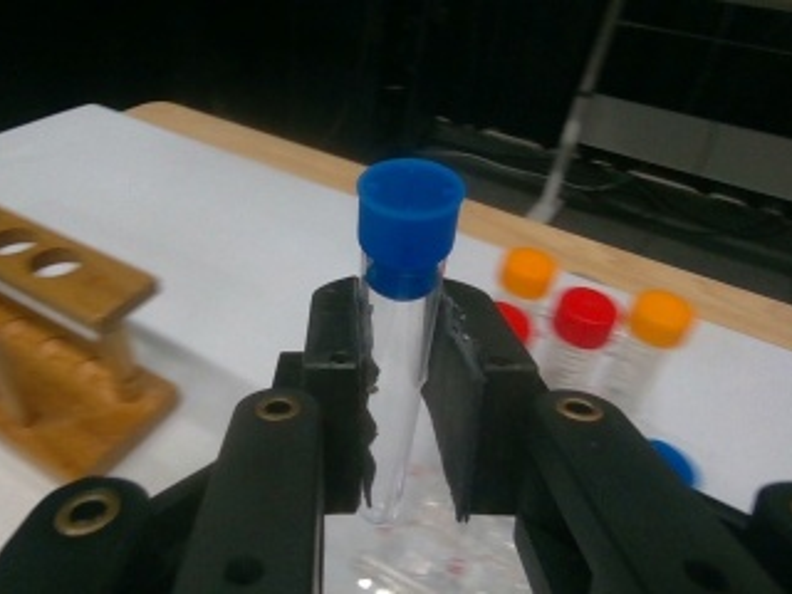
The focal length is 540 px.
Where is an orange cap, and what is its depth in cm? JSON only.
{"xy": [662, 313], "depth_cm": 18.3}
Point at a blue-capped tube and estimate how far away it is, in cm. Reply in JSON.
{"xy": [412, 191], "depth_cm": 6.8}
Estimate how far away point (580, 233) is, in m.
1.673
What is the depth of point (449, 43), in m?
2.015
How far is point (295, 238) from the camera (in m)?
0.422
